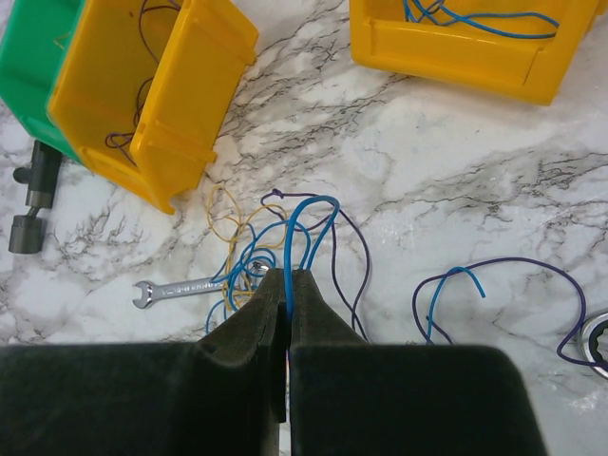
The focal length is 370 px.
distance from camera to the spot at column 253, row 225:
296 mm
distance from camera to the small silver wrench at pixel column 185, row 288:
318 mm
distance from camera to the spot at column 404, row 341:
234 mm
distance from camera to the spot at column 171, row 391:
32 mm
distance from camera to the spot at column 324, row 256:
265 mm
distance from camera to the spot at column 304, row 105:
287 mm
